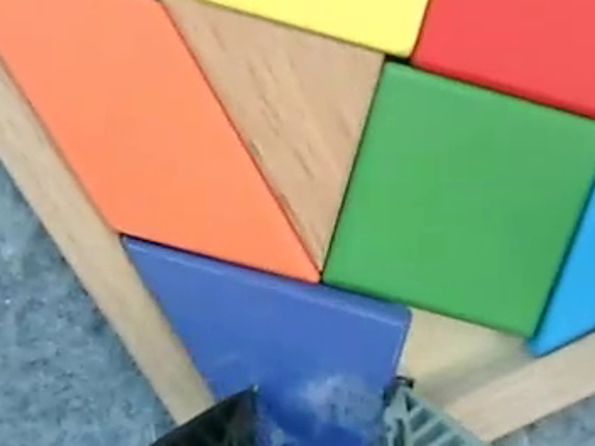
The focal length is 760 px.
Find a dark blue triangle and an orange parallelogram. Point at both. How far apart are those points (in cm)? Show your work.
Dark blue triangle: pixel (294, 358), depth ≈ 12.7 cm
Orange parallelogram: pixel (119, 105), depth ≈ 11.5 cm
Gap in the image plane ≈ 4.7 cm
Depth gap = 12.7 - 11.5 = 1.2 cm
Distance = sqrt(gap in the image plane^2 + depth gap^2) = sqrt(4.7^2 + 1.2^2) = 4.9 cm
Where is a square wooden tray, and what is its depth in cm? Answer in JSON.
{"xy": [21, 137], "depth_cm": 11.8}
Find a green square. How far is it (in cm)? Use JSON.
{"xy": [463, 195], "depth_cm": 11.7}
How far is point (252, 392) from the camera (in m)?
0.128
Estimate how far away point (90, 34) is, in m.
0.113
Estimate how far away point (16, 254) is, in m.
0.131
